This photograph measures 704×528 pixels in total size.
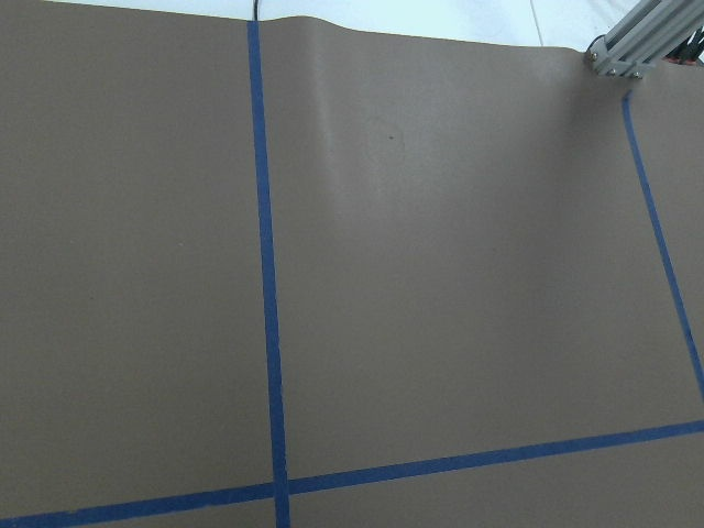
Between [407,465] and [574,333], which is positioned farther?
[574,333]

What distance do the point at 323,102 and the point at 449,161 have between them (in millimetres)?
127

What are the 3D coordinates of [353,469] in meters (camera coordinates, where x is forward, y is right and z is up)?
(0.377, 0.001, -0.149)

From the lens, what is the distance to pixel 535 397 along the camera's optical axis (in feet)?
1.41

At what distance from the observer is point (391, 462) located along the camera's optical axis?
0.39m

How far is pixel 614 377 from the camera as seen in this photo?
1.495 feet

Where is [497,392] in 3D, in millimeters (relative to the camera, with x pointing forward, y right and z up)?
(423, 120, -104)

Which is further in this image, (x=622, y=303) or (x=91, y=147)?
(x=622, y=303)

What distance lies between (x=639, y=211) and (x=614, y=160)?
2.35 inches

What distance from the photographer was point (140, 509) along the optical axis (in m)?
0.34

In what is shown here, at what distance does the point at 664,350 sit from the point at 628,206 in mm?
146

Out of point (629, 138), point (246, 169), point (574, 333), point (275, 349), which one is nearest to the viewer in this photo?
point (275, 349)

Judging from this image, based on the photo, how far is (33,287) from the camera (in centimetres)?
35.7

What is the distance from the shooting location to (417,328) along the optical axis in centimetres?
42.2

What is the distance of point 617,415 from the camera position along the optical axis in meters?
0.45

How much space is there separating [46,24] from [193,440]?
13.88 inches

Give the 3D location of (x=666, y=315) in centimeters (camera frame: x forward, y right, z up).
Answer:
(49.1, 30.1, -4.6)

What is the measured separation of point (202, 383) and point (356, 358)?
4.59 inches

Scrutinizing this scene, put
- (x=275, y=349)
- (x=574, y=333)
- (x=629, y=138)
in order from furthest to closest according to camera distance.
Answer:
(x=629, y=138) > (x=574, y=333) > (x=275, y=349)

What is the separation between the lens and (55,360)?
0.35 metres

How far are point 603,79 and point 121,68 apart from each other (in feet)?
1.60

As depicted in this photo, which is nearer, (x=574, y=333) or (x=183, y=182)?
(x=183, y=182)

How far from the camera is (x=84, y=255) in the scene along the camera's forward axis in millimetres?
372
